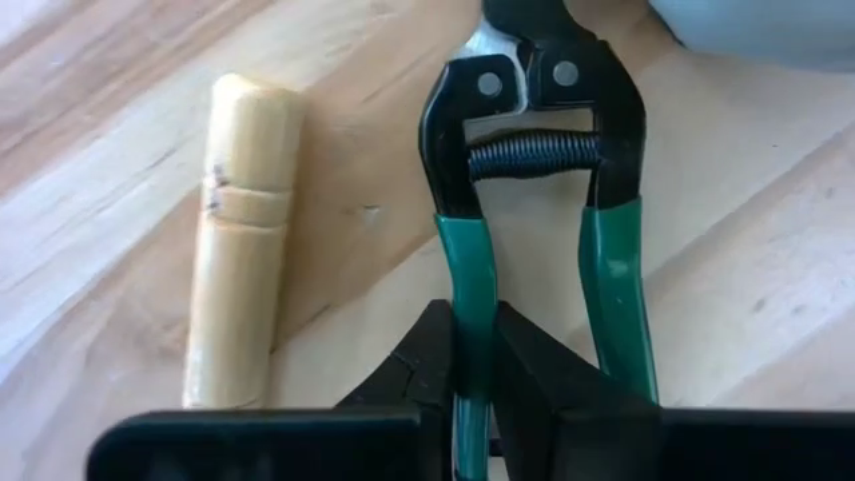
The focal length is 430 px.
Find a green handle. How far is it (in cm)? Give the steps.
Location: (609, 242)
Opposite edges: (586, 305), (642, 301)
Apparent span = √((642 - 586)² + (305 - 301)²) = 56 px
Actual span ≈ 1.1 cm
Distance from the camera = focal length × actual span / apparent span = 430 × 1.1 / 56 = 8.4 cm
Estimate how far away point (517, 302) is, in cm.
10.5
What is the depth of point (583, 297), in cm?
10.6
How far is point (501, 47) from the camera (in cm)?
8.6
